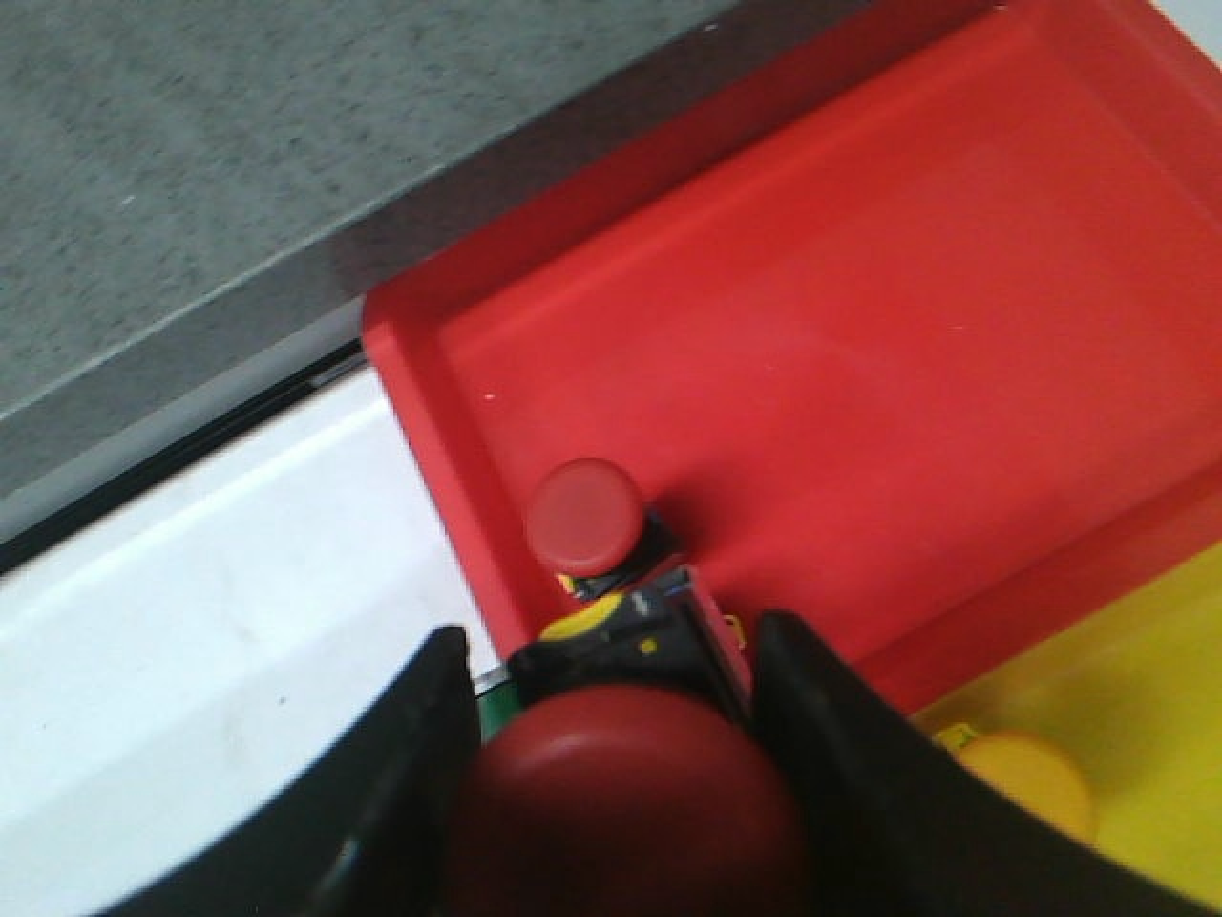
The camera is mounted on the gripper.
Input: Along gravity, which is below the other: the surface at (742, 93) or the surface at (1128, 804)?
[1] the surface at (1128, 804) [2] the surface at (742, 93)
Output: [1] the surface at (1128, 804)
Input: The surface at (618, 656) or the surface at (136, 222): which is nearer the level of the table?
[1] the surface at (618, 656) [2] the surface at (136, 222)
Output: [2] the surface at (136, 222)
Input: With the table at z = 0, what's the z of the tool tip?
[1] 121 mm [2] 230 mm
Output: [2] 230 mm
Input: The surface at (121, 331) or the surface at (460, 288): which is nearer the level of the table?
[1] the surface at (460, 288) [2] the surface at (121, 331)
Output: [1] the surface at (460, 288)
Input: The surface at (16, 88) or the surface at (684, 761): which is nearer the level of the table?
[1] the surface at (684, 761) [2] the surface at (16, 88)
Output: [2] the surface at (16, 88)
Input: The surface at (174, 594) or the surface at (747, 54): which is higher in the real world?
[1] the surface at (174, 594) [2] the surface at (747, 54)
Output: [2] the surface at (747, 54)
